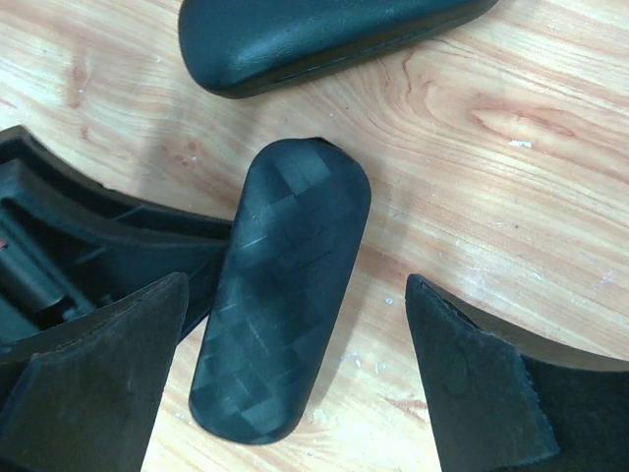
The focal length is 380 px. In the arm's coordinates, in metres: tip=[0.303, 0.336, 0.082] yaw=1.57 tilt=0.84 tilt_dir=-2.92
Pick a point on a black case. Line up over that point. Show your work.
Black case: at (243, 46)
Spot straight below the gripper: (311, 273)
Error right in the image ~ -0.036 m
Error up in the image ~ 0.107 m
Image right, in the arm's axes = (cos(yaw), sin(yaw)) = (cos(1.57), sin(1.57)) = (0.001, 1.000)
Image up, in the arm's axes = (-sin(yaw), cos(yaw)) = (-1.000, 0.001)
Move = error right * image right + error up * image up = -0.036 * (0.001, 1.000) + 0.107 * (-1.000, 0.001) = (-0.107, -0.036) m
Goal = tip + move = (0.303, 0.336) + (-0.107, -0.036) = (0.196, 0.300) m
Length of the move = sqrt((-0.107)**2 + (-0.036)**2) = 0.113 m
Already lined up (within 0.02 m)? 0.113 >= 0.02, so no
